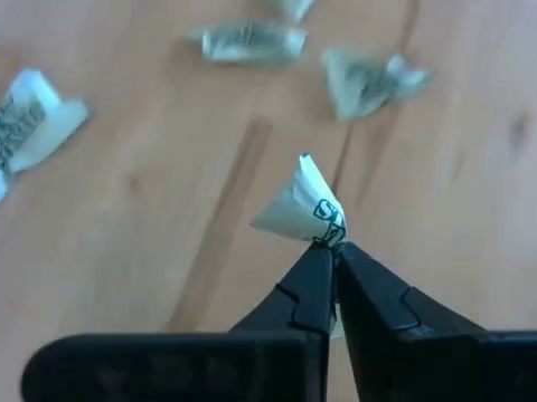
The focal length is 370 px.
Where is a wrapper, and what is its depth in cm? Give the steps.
Location: (253, 42)
Opposite edges: (190, 39), (303, 44)
Span in pixels = √((303 − 190)² + (44 − 39)²) = 113 px
Actual span ≈ 5.2 cm
Distance from the camera = focal length × actual span ÷ span in pixels = 370 × 5.2 ÷ 113 = 17.0 cm
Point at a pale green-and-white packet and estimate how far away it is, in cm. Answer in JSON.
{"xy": [13, 139], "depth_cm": 13.7}
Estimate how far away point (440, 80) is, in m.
0.18
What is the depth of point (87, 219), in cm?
14.0
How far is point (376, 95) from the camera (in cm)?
16.8
